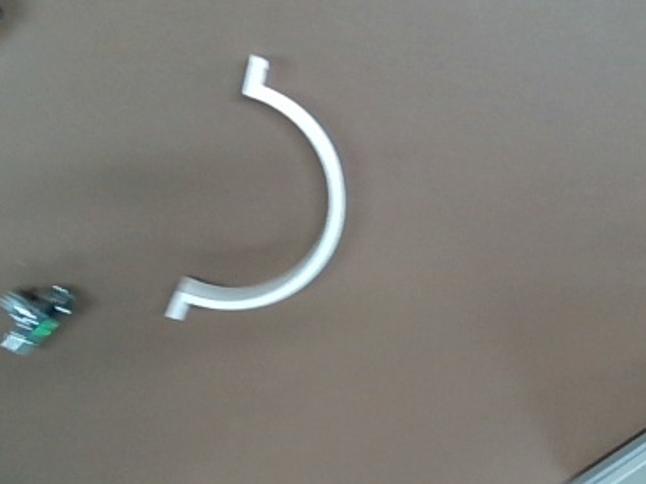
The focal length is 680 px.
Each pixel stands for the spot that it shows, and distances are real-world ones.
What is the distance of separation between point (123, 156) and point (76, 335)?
0.474 feet

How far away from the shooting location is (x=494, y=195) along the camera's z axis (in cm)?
49.3

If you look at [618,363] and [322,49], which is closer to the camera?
[322,49]

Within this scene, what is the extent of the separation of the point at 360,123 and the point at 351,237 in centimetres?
8.2

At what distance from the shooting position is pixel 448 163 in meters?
0.487

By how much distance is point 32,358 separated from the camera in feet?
1.728

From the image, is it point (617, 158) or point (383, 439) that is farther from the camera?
point (383, 439)

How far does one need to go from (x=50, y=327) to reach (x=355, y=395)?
238mm

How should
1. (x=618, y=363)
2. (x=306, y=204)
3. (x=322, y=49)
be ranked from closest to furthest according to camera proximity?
1. (x=322, y=49)
2. (x=306, y=204)
3. (x=618, y=363)

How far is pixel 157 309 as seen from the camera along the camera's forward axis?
1.694ft

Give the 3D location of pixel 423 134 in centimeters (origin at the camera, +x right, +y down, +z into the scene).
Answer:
(7.1, -7.5, 48.0)

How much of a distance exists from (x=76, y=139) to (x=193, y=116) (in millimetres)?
83

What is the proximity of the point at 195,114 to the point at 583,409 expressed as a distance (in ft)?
1.257

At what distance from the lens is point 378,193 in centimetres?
49.3

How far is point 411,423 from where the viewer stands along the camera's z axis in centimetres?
54.7

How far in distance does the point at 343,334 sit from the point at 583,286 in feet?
0.620

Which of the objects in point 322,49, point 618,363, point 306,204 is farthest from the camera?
point 618,363

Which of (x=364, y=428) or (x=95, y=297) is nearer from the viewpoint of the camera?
(x=95, y=297)

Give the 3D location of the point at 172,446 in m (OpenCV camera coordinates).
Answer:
(-0.122, 0.167, 0.550)

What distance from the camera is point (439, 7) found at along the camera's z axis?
18.00 inches

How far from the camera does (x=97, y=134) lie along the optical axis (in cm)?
47.9

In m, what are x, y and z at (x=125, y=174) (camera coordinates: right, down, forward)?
(-0.138, -0.047, 0.487)

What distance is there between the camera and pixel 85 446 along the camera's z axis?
1.804ft
